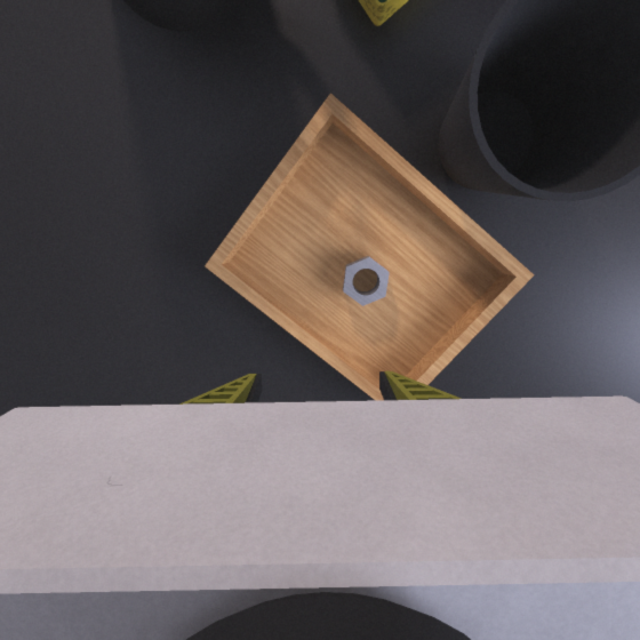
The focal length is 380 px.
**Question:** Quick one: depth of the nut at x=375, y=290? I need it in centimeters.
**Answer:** 22.8 cm

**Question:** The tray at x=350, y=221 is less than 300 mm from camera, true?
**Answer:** Yes

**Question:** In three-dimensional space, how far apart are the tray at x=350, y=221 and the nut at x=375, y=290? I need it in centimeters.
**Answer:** 4.5 cm

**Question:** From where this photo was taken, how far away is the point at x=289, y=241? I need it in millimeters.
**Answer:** 235 mm

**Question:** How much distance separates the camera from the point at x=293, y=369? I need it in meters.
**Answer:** 0.259 m

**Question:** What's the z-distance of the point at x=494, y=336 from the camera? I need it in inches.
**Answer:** 9.7 in

